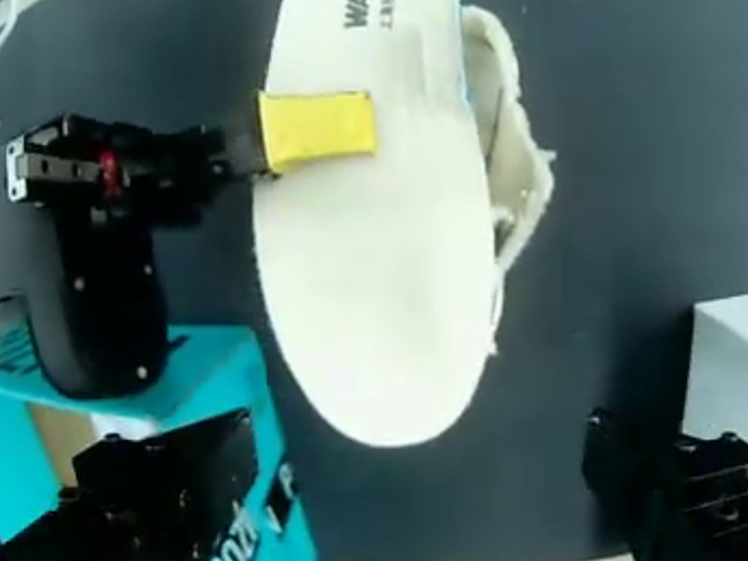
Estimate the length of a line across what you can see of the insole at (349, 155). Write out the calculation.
Physical span ≈ 7.0 cm
Edge pixels: (268, 164), (479, 141)
Span in pixels = √((479 - 268)² + (164 - 141)²) = 212 px
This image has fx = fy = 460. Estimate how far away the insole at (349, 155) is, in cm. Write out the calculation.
Depth = focal length × physical span / span in pixels = 460 × 7.0 / 212 = 15.2 cm
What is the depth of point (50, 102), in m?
0.339
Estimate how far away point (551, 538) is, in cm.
40.7
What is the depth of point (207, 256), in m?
0.360
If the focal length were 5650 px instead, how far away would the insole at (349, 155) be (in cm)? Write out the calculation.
Depth = focal length × physical span / span in pixels = 5650 × 7.0 / 212 = 186.6 cm
